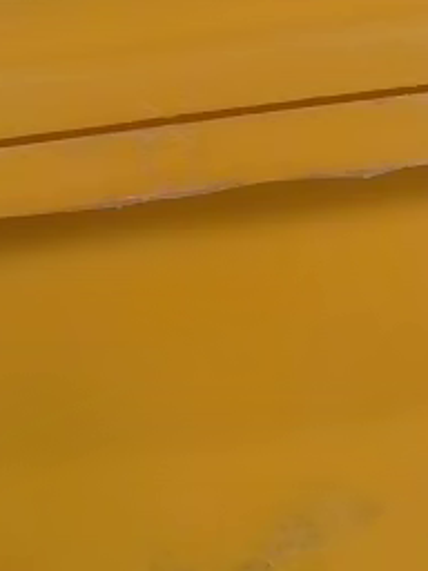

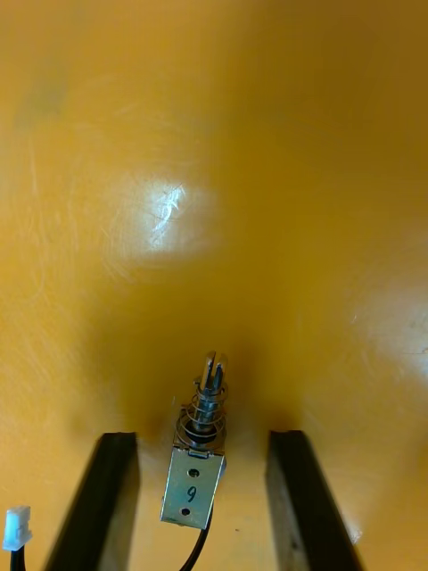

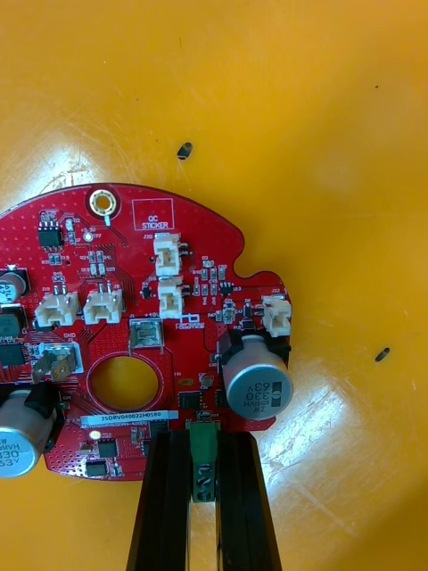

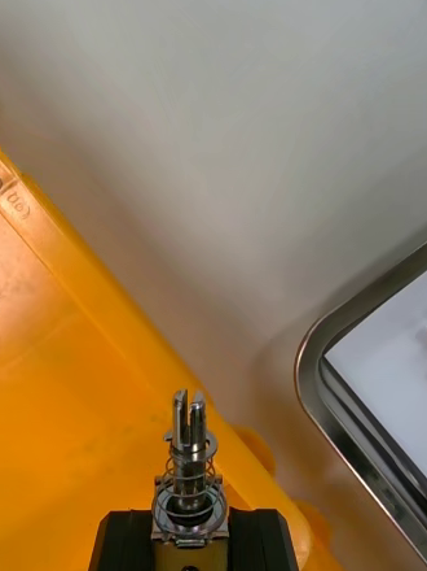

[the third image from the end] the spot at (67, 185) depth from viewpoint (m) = 0.083
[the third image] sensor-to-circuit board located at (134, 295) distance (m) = 0.089
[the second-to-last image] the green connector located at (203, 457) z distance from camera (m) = 0.092
